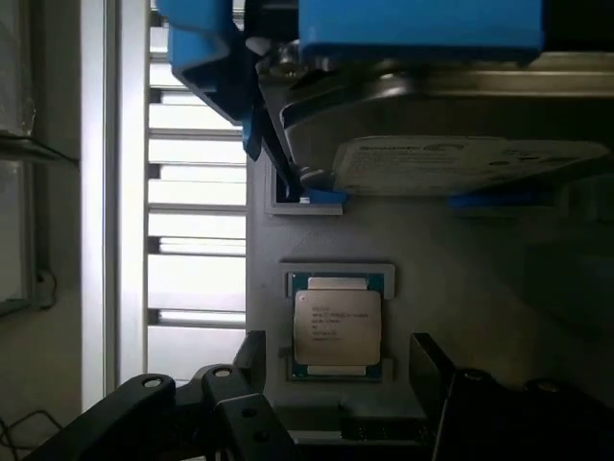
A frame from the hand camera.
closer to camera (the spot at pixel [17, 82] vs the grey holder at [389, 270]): grey holder at [389, 270]
